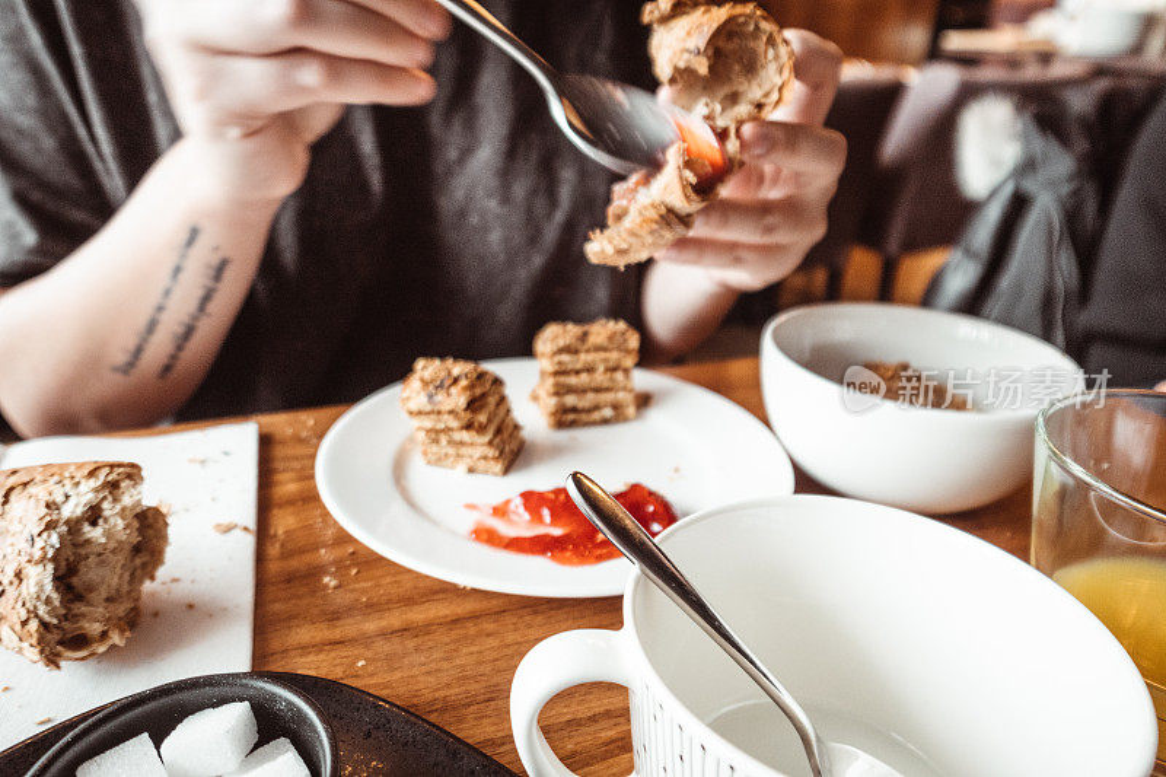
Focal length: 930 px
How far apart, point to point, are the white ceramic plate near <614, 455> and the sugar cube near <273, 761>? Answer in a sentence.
The distance separating the white ceramic plate near <614, 455> and the sugar cube near <273, 761> is roughly 239 millimeters.

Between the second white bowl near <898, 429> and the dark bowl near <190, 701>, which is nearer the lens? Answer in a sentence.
Between the second white bowl near <898, 429> and the dark bowl near <190, 701>, the nearer to the camera turns out to be the dark bowl.

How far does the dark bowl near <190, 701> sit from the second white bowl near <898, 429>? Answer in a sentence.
The second white bowl near <898, 429> and the dark bowl near <190, 701> are 252 millimeters apart.

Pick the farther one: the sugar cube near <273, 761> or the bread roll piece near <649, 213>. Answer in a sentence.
Between the sugar cube near <273, 761> and the bread roll piece near <649, 213>, the one lying at greater depth is the bread roll piece.

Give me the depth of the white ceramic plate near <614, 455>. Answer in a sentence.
The distance from the camera to the white ceramic plate near <614, 455> is 444 millimeters.

